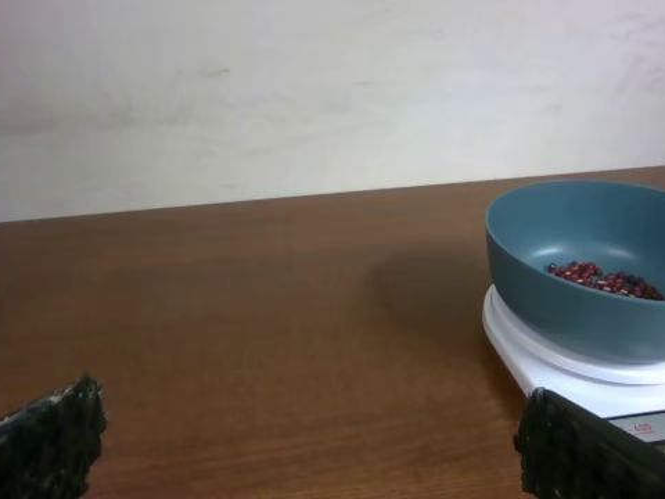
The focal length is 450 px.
Seen from the camera, the spot at pixel (x=607, y=151) lies at a depth of 66.0 centimeters.
Seen from the camera, the spot at pixel (x=639, y=349) lies at a depth of 26.4 centimeters.
Seen from the camera, the spot at pixel (x=250, y=473) lies at a depth of 26.7 centimeters.
Seen from the camera, the spot at pixel (x=489, y=283) lies at a depth of 43.3 centimeters.
Seen from the camera, the spot at pixel (x=155, y=53) lies at a depth of 51.9 centimeters.
Seen from the camera, the spot at pixel (x=550, y=190) lies at a depth of 37.3 centimeters.
